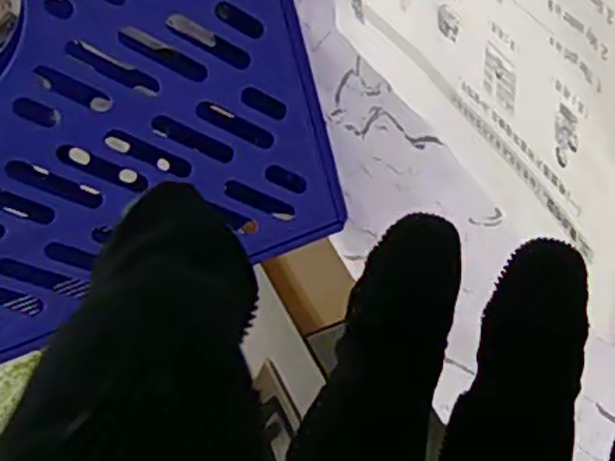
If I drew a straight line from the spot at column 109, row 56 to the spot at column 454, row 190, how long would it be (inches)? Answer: 8.1 inches
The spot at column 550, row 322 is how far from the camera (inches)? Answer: 5.0 inches
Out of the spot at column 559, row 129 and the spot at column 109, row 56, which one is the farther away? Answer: the spot at column 109, row 56
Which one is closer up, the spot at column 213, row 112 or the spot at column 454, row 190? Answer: the spot at column 454, row 190
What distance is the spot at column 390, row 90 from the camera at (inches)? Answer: 13.0 inches
